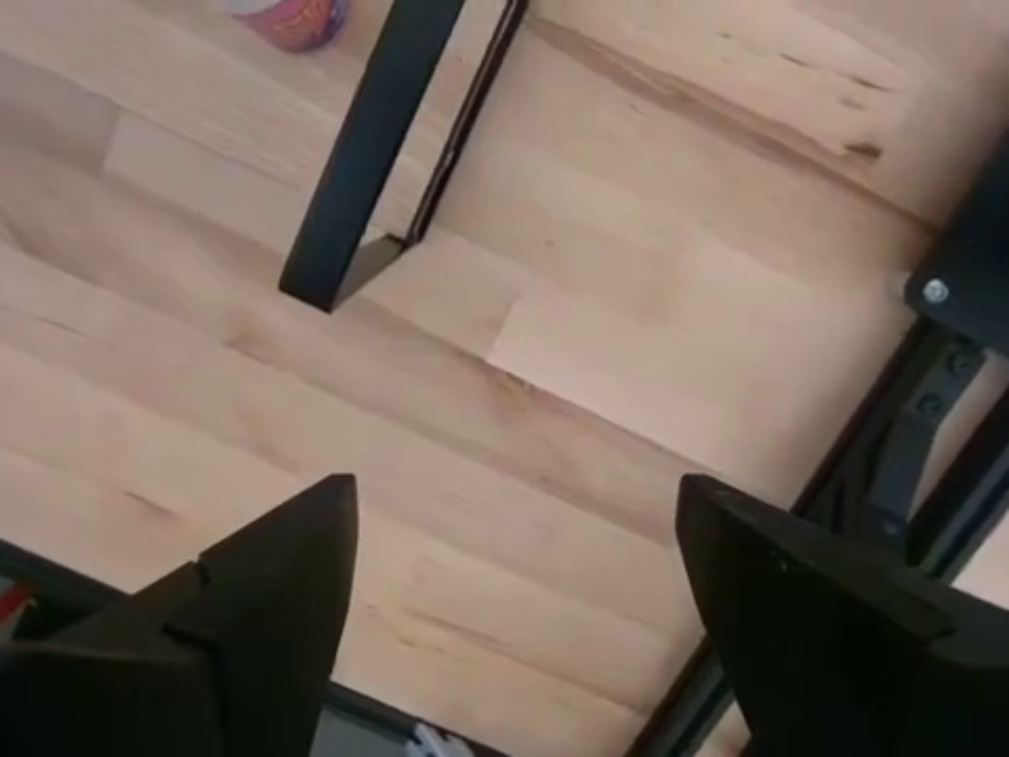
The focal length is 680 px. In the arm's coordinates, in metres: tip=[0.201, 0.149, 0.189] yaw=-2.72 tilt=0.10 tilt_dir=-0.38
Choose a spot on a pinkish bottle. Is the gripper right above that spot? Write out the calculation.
Pinkish bottle: pixel (301, 38)
Going straight down, the gripper lands at: (521, 297)
Error right in the picture ≈ -0.077 m
Error up in the picture ≈ 0.097 m
Picture right, in the arm's axes = (cos(yaw), sin(yaw)) = (cos(-2.72), sin(-2.72)) = (-0.912, -0.409)
Picture up, in the arm's axes = (-sin(yaw), cos(yaw)) = (0.409, -0.912)
Move = error right · picture right + error up · picture up = -0.077 · (-0.912, -0.409) + 0.097 · (0.409, -0.912) = (0.110, -0.057) m
New position = tip + move = (0.201, 0.149) + (0.110, -0.057) = (0.311, 0.092) m
Distance to move = √(0.110² + (-0.057)²) = 0.124 m
Lined up (within 0.02 m)? 0.124 ≥ 0.02, so no
